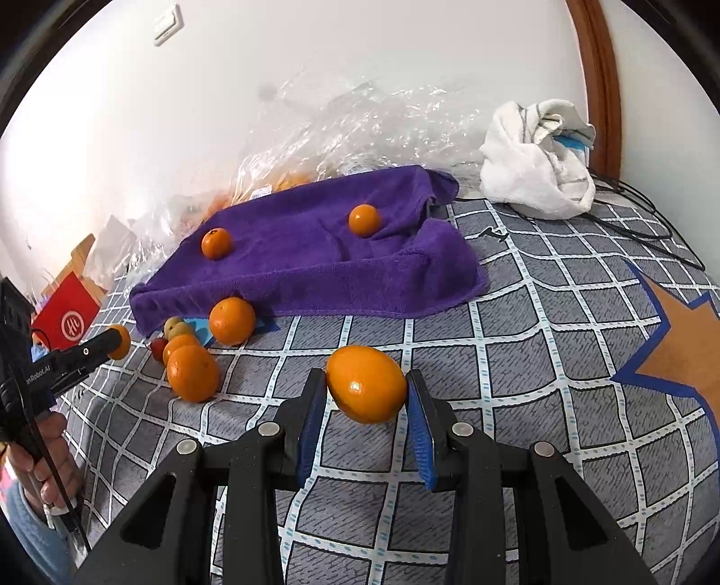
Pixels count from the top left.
Kindly provide the distance between the purple towel @ <386, 271> and the white rag @ <528, 171>.
Approximately 173mm.

Checking: how far is the purple towel from my camera right now?
Approximately 171mm.

Does the oval orange @ <366, 382> measure less than 80mm from side to side?
Yes.

what depth is the oval orange @ <366, 382> at
Approximately 102mm.

